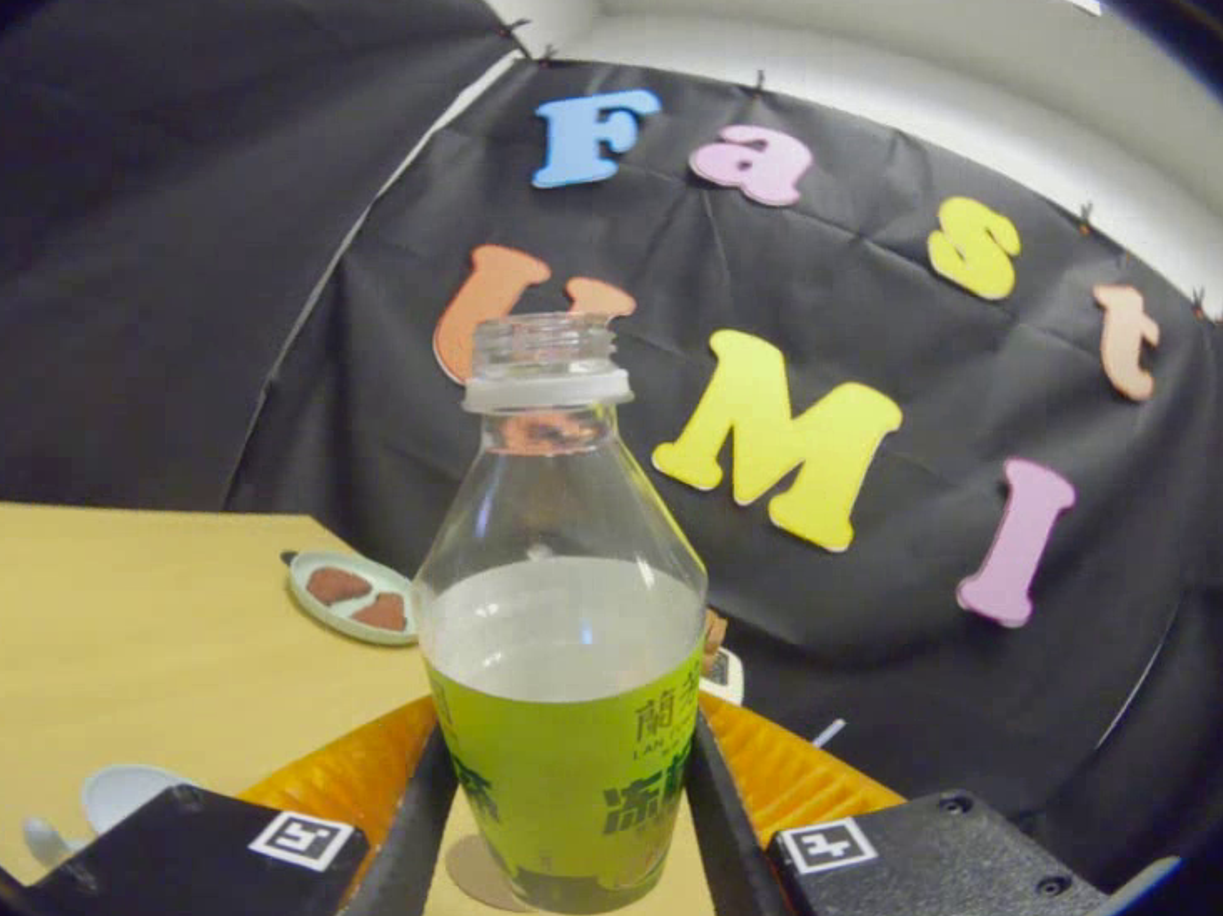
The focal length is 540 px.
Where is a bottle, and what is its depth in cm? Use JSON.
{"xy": [561, 576], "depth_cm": 10.0}
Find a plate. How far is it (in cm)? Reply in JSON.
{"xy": [332, 614], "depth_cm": 56.2}
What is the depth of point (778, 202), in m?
0.785
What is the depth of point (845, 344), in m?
0.751
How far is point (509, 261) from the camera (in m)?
0.876
